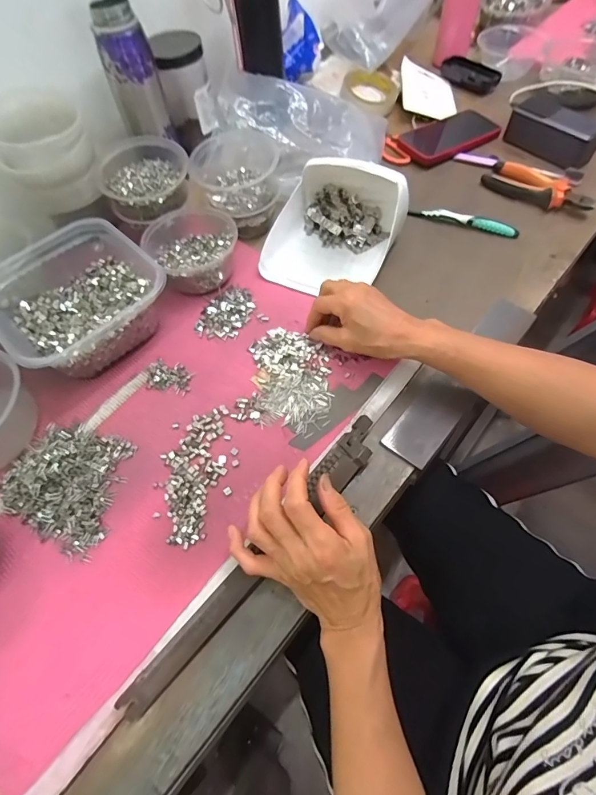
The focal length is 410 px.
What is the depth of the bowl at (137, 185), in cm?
54.7
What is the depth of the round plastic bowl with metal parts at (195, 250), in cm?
53.4
